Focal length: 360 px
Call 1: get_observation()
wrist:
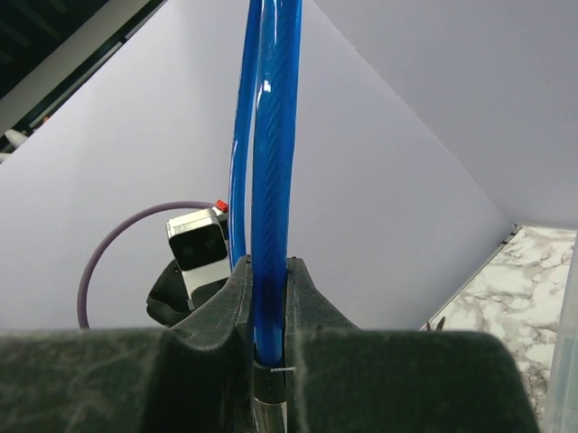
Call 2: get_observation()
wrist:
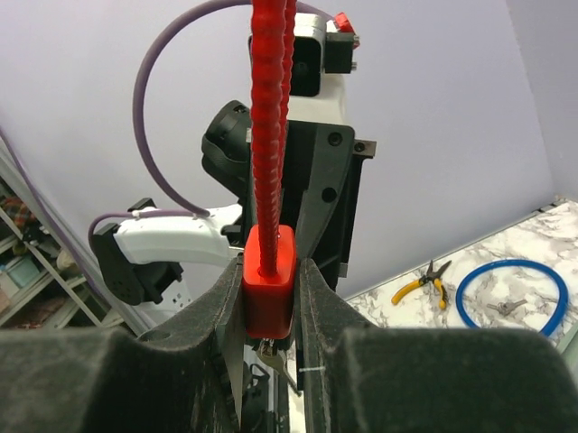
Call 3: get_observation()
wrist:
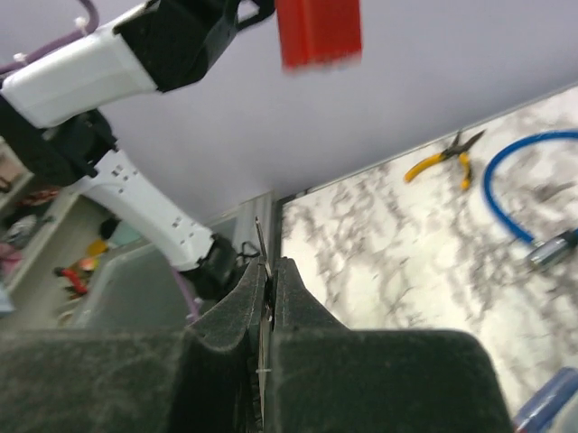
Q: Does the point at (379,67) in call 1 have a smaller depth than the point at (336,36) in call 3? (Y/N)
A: N
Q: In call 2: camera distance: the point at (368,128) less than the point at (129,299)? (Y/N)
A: N
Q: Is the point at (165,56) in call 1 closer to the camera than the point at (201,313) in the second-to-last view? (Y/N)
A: N
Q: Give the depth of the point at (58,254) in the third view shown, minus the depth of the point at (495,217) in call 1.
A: 162.2 cm
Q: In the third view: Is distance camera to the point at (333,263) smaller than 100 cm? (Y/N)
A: Y
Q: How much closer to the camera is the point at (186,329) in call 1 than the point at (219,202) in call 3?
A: 78.8 cm
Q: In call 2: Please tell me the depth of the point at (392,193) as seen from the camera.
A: 80.9 cm
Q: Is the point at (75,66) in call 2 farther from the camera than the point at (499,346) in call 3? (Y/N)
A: Y
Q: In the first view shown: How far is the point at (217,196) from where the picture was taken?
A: 78.9 cm
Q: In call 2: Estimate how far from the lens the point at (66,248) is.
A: 77.6 cm
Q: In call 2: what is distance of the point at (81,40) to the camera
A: 65.7 cm
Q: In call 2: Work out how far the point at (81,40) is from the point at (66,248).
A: 43.2 cm
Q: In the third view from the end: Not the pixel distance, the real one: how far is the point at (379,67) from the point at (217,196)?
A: 47.7 cm
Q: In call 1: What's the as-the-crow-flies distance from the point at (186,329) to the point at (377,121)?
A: 82.3 cm
